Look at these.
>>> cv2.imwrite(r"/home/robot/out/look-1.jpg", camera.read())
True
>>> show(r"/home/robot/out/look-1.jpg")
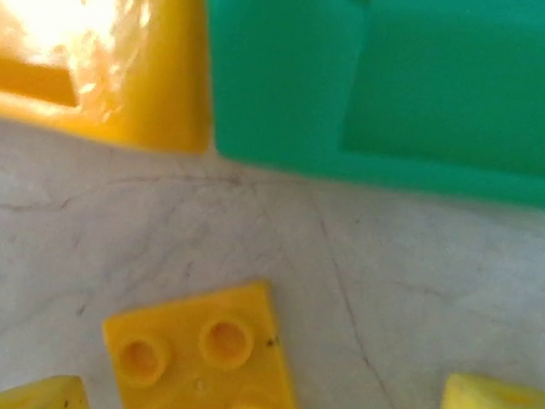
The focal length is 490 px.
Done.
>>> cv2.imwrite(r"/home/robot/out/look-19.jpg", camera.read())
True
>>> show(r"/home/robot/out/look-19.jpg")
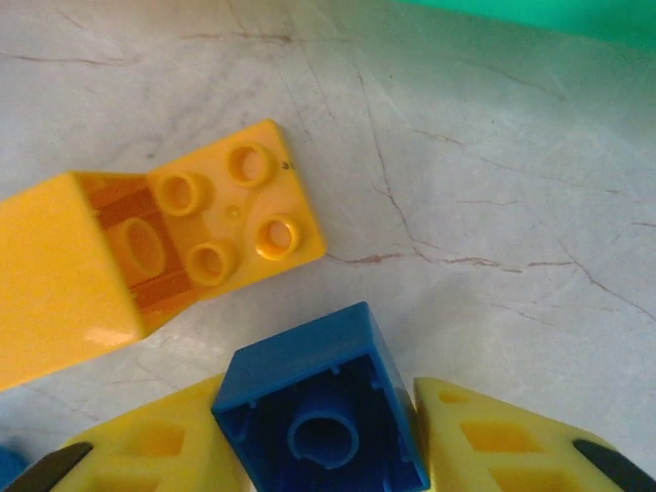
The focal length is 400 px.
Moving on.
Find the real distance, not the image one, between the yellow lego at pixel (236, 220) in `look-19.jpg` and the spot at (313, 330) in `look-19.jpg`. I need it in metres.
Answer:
0.030 m
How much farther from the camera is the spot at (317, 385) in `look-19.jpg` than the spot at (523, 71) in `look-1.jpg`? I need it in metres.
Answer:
0.032 m
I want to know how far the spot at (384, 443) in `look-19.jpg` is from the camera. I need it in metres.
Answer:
0.082 m
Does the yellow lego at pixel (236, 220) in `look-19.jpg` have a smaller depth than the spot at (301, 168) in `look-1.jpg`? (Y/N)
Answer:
N
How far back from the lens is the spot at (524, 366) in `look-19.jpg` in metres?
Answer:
0.096 m
